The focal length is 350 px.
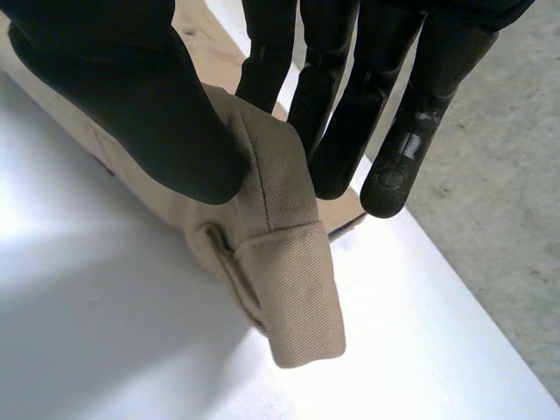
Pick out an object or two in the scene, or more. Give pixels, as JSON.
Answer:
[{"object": "shorts", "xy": [280, 236]}]

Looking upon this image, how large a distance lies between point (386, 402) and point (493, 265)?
0.467 metres

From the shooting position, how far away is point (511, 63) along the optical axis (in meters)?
0.568

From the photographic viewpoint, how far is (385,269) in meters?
0.429

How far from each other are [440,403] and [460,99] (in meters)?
0.507

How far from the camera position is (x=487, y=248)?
2.045 ft

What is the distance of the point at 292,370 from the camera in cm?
22.9

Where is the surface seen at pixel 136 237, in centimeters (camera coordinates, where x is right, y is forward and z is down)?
(-8.4, 20.5, 1.8)

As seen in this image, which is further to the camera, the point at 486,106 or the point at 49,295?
the point at 486,106

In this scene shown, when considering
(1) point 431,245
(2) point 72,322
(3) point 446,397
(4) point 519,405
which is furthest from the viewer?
(1) point 431,245

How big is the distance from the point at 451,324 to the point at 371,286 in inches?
7.30

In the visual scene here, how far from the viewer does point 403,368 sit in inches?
12.64

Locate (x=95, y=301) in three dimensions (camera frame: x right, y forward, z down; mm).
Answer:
(-90, 170, 47)

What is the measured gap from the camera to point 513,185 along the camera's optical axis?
0.591m

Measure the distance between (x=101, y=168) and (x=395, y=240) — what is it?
1.413ft

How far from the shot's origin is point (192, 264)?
22.1 centimetres

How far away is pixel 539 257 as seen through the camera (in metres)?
0.585
